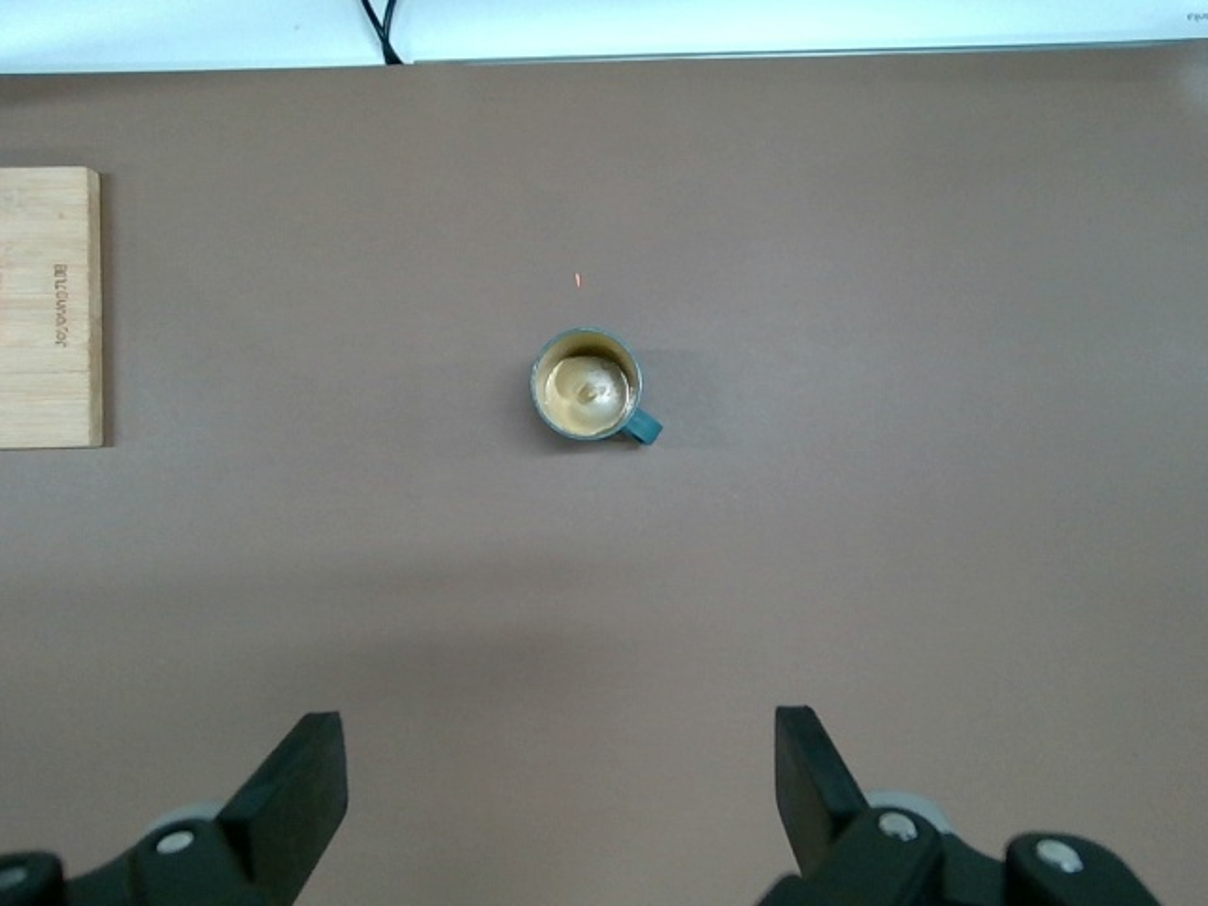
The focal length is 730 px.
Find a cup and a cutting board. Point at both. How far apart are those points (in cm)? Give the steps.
Cup: at (586, 382), depth: about 63.1 cm
Cutting board: at (48, 202), depth: about 61.5 cm
Difference across the image: about 48.1 cm
Depth difference = 63.1 - 61.5 = 1.6 cm
Distance = sqrt(difference across the image^2 + depth difference^2) = sqrt(48.1^2 + 1.6^2) = 48.1 cm
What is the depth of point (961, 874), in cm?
10.0
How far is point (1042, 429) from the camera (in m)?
0.635
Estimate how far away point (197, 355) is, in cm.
63.0
